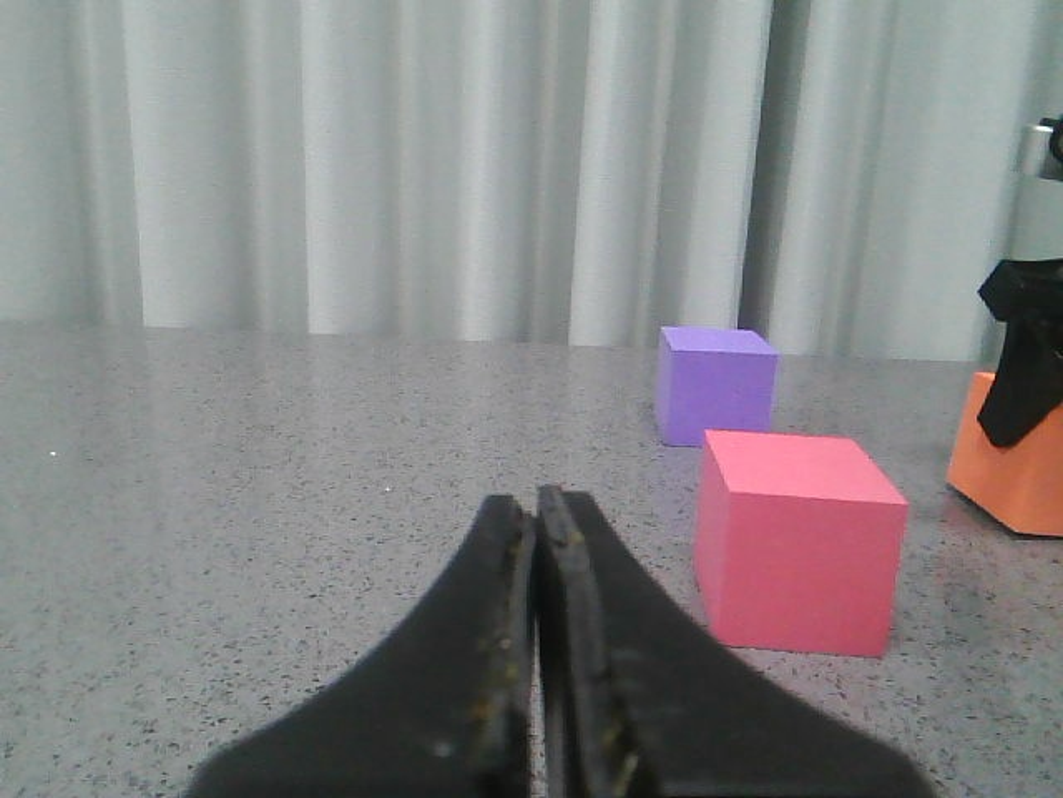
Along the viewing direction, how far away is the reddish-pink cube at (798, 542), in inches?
11.2 inches
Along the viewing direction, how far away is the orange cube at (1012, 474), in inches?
15.4 inches
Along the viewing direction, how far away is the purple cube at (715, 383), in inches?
18.8 inches
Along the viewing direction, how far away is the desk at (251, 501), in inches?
15.7 inches
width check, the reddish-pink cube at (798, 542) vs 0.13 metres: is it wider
no
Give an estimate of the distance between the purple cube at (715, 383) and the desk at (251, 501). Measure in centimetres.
26.2 centimetres
